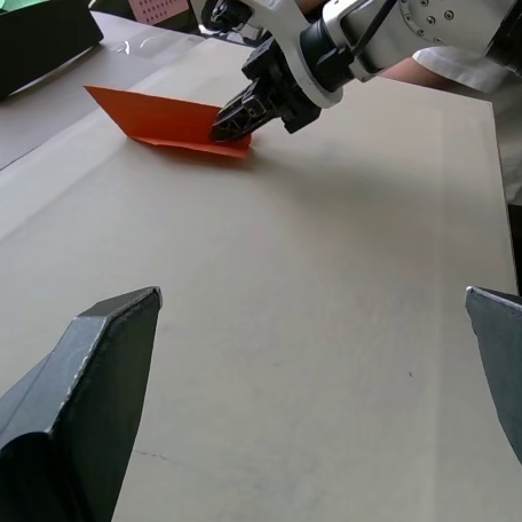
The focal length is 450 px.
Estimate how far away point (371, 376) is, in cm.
23.7
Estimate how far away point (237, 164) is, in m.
0.378
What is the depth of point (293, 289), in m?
0.279
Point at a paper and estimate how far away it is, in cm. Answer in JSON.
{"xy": [156, 120], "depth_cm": 36.5}
